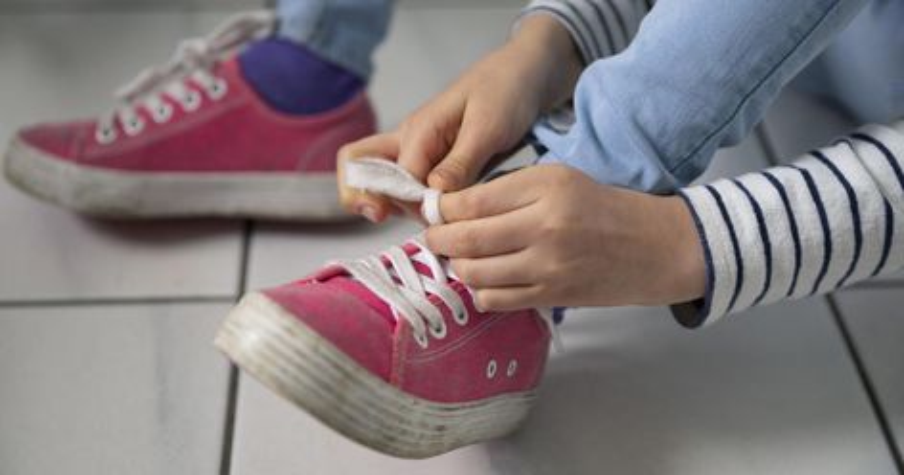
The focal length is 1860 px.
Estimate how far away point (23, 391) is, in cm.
112.0
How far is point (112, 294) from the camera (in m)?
1.20
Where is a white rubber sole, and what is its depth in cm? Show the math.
Position in the image: (357, 389)
Edges: (219, 332), (502, 435)
Apparent span = sqrt((502 - 219)**2 + (435 - 332)**2) = 301 px
Physical span ~ 15.8 cm
Distance from the camera = focal length * physical span / apparent span = 1860 * 15.8 / 301 = 97.6 cm
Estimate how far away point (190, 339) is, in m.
1.16
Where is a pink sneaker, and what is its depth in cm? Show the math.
Position in the image: (393, 351)
Edges: (225, 324), (539, 378)
Apparent span = sqrt((539 - 225)**2 + (378 - 324)**2) = 319 px
Physical span ~ 17.3 cm
Distance from the camera = focal length * physical span / apparent span = 1860 * 17.3 / 319 = 100.9 cm
